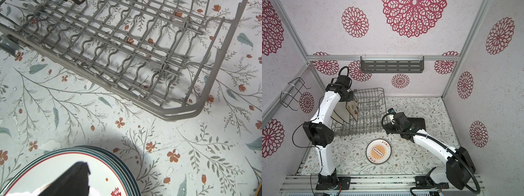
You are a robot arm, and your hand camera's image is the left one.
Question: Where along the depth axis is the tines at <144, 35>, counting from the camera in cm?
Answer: From the lens, the tines at <144, 35> are about 32.7 cm away.

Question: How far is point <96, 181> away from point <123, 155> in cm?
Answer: distance from point <96, 181> to point <123, 155> is roughly 4.7 cm

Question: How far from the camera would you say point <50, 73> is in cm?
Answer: Point <50, 73> sits 37.2 cm from the camera.

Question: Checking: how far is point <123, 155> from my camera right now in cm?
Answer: Point <123, 155> has a depth from the camera of 29.3 cm.

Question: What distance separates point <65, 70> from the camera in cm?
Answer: The distance from the camera to point <65, 70> is 36.5 cm.

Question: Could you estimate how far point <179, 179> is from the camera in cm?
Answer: The image puts point <179, 179> at a depth of 26.0 cm.

